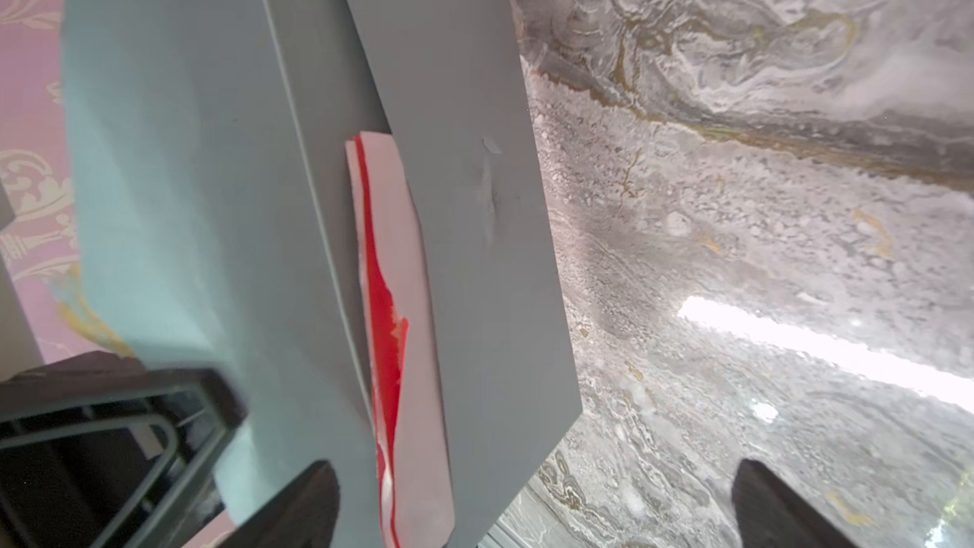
To grab the paper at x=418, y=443, do I steer left or right? Reply in plain English.

left

Along the approach direction, how far must the gripper still advance to reach the paper (centimetres)? Roughly is fine. Reply in plain English.

2 cm along the approach axis.

